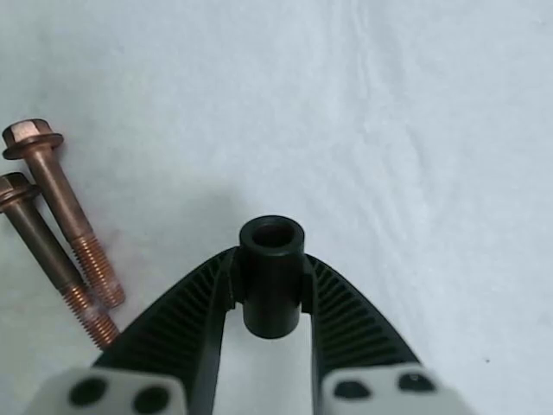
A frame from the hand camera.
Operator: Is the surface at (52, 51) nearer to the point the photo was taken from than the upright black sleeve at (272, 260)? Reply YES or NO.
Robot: NO
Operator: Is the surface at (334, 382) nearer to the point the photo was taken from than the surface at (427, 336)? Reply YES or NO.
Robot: YES
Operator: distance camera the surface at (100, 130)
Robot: The surface at (100, 130) sits about 152 mm away.
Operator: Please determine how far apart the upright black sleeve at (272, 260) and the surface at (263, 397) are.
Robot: About 70 mm apart.
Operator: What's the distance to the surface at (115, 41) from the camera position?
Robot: Maybe 149 mm.
